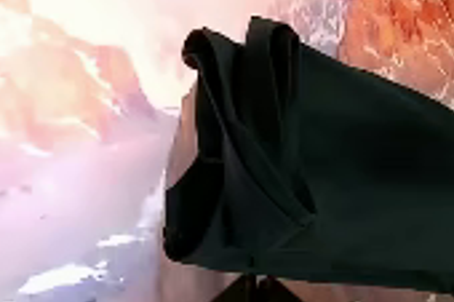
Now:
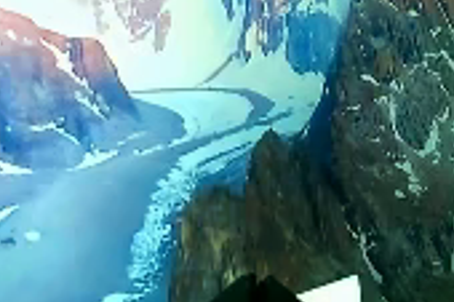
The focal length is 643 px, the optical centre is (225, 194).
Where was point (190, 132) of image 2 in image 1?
hidden
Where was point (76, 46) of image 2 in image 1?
[102, 54]
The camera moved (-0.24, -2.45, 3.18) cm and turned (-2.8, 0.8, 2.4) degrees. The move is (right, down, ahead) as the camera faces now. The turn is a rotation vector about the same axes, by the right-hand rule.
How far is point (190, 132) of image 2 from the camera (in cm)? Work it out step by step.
Match in image 1: hidden, so can't triangulate
Depth ~ 46.1 cm
